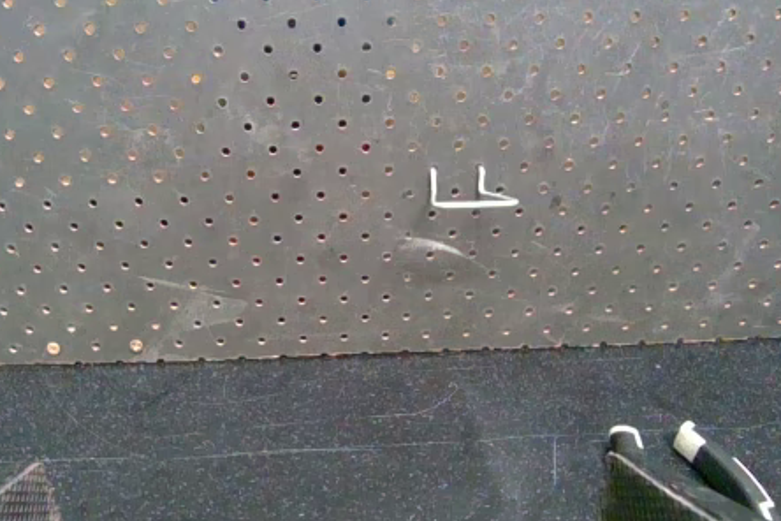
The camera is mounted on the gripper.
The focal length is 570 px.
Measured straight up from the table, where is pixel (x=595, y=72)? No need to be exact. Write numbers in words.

seventeen centimetres

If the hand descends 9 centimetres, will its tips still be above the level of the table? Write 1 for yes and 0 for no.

1

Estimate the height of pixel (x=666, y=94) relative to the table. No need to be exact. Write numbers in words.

fifteen centimetres

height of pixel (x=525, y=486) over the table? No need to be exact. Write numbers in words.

zero centimetres

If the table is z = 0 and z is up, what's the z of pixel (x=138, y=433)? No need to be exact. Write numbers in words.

zero centimetres

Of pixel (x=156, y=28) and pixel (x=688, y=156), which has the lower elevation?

pixel (x=688, y=156)

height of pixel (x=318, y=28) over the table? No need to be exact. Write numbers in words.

nineteen centimetres

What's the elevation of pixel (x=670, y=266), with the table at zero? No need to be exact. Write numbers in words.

five centimetres

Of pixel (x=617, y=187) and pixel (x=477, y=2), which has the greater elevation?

pixel (x=477, y=2)

